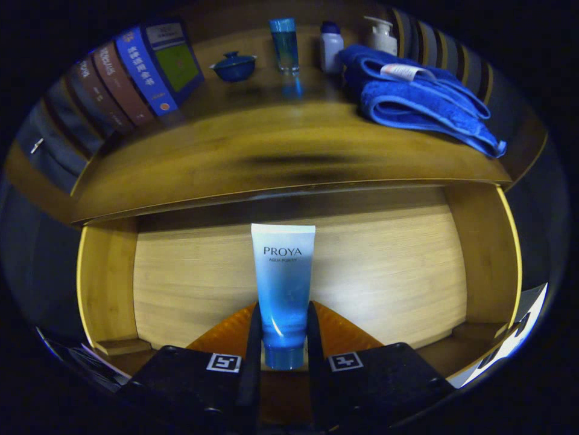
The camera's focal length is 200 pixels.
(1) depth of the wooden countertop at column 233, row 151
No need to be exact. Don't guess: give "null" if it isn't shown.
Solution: 14 cm
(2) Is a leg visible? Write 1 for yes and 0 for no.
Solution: 0
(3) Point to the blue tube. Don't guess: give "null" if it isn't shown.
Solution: column 284, row 294
